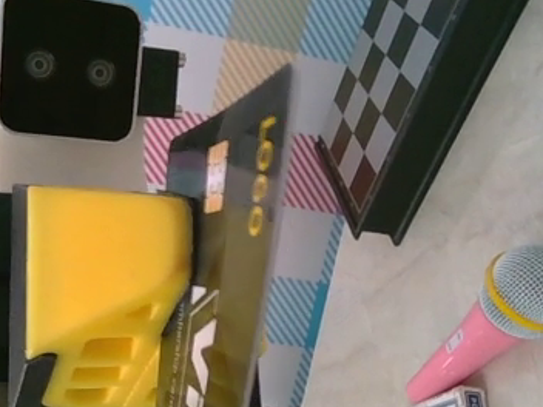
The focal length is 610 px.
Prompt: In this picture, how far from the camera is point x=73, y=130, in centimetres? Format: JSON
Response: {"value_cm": 17.7}

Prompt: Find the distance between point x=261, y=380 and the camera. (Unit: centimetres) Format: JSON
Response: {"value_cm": 76.9}

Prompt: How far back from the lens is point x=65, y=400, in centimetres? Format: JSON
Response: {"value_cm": 12.2}

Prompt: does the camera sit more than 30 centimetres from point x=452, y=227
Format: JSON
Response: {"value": true}

